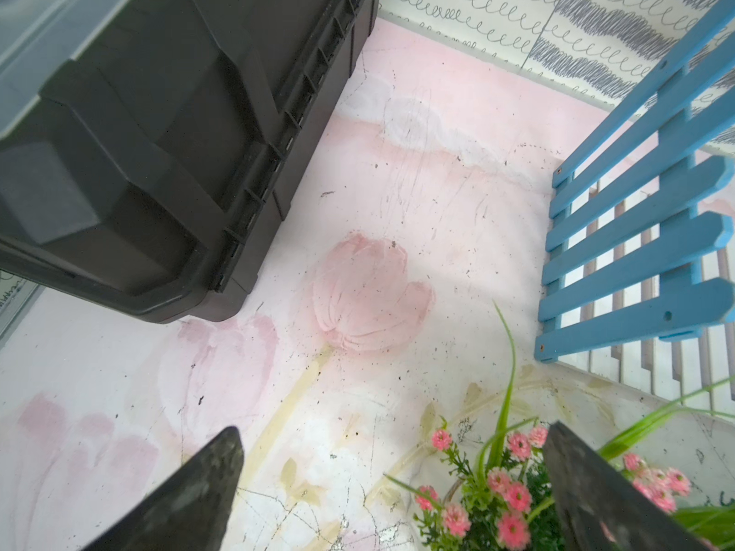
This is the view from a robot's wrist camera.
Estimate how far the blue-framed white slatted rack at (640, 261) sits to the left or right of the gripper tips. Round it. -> Right 6 inches.
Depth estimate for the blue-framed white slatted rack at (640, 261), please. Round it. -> 8 inches.
